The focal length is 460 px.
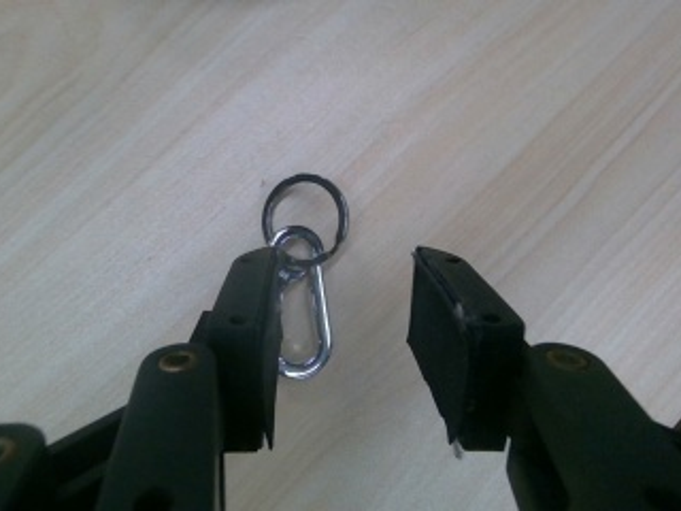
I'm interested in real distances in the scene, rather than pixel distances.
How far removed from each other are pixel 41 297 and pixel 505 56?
0.180m

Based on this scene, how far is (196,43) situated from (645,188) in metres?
0.169

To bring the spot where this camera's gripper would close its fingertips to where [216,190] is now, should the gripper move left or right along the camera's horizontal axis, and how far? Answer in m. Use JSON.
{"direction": "left", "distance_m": 0.042}

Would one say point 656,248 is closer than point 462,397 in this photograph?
No

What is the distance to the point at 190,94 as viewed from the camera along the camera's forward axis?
151mm

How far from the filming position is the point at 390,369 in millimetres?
156

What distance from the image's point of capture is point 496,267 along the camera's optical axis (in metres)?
0.165

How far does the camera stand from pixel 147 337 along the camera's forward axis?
0.470 feet

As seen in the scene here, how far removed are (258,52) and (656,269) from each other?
0.162m

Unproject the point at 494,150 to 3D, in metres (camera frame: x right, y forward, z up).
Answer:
(0.054, 0.168, 0.037)

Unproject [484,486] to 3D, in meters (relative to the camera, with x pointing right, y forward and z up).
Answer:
(0.048, 0.159, -0.078)

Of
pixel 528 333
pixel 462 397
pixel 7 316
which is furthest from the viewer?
pixel 528 333

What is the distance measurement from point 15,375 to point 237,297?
103mm

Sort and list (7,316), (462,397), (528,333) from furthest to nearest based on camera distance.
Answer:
(528,333) > (7,316) > (462,397)

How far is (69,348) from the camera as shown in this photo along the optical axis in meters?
0.139

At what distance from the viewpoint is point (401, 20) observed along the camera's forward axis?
0.165 meters

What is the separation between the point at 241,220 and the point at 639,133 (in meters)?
0.149

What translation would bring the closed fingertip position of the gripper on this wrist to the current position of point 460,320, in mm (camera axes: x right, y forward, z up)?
(19, -33, -4)

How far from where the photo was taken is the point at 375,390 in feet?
0.508

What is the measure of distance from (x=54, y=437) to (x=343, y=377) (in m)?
0.094

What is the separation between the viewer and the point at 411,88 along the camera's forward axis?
16.4 cm

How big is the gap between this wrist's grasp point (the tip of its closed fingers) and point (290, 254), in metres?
0.045

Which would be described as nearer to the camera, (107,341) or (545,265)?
(107,341)

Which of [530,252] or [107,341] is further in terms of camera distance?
[530,252]

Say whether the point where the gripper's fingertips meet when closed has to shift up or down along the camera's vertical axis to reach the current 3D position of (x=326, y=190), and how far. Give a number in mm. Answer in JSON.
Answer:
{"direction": "up", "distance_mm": 28}

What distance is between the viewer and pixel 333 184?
0.516ft

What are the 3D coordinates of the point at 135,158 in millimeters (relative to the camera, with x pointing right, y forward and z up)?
(-68, 146, 32)
